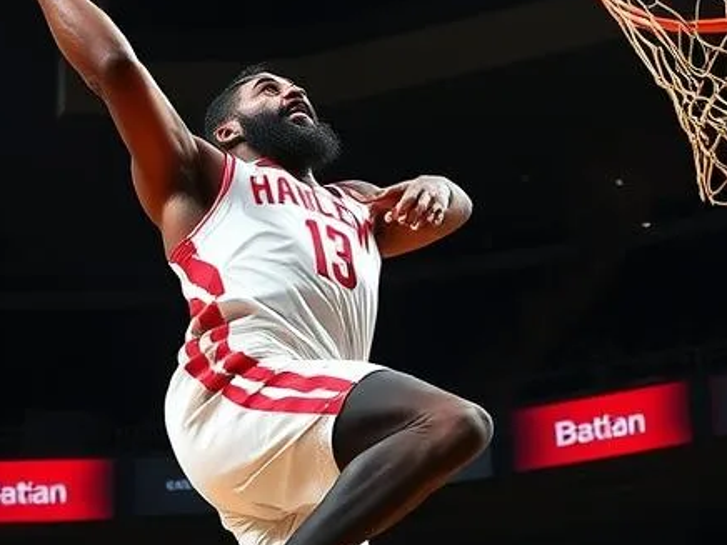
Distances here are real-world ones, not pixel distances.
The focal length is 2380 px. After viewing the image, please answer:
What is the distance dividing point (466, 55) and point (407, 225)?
16.0 metres

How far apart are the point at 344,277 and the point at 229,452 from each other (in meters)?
0.54

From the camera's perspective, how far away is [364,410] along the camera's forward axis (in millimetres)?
5115

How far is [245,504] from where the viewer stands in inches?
214

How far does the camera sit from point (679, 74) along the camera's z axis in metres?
11.0

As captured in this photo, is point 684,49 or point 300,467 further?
point 684,49

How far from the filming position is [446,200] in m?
5.98

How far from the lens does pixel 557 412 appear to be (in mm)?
20401

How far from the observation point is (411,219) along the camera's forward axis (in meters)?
5.88

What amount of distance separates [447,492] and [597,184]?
4549 millimetres

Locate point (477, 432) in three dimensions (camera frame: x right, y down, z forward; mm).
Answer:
(239, 335, 4969)

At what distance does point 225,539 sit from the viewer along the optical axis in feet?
71.3

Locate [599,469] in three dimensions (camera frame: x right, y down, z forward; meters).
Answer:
(2.03, 1.69, 20.36)

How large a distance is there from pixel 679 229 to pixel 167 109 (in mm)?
17216

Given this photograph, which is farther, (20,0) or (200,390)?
(20,0)

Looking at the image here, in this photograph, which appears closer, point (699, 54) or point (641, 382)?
point (699, 54)

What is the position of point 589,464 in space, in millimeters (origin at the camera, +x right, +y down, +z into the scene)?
(1929, 1637, 20243)

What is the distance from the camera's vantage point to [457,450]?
4961 millimetres

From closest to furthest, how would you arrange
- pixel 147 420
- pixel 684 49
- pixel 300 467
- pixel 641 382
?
1. pixel 300 467
2. pixel 684 49
3. pixel 641 382
4. pixel 147 420

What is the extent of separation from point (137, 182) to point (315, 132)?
493 millimetres

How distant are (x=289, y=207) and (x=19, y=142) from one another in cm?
1803

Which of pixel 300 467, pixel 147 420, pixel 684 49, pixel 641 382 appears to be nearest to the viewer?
pixel 300 467

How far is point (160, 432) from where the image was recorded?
2197 centimetres
